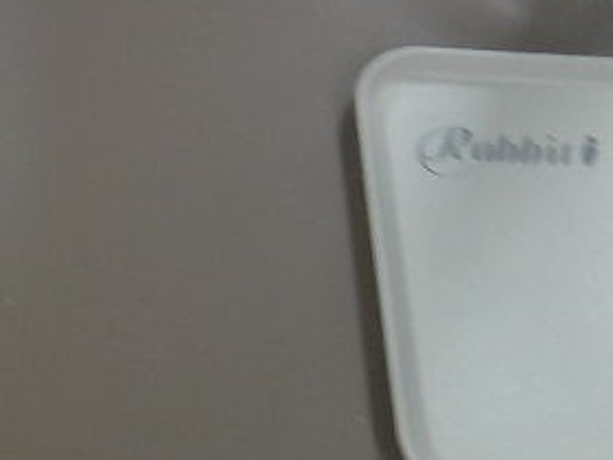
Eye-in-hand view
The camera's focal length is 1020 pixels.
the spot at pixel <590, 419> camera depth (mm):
426
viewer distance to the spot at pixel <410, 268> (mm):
446
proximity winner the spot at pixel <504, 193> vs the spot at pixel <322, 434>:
spot at pixel <322, 434>
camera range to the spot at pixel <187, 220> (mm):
438
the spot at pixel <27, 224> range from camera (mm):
421
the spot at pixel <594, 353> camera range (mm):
443
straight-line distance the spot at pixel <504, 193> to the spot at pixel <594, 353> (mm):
82
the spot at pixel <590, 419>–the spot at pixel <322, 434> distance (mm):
111
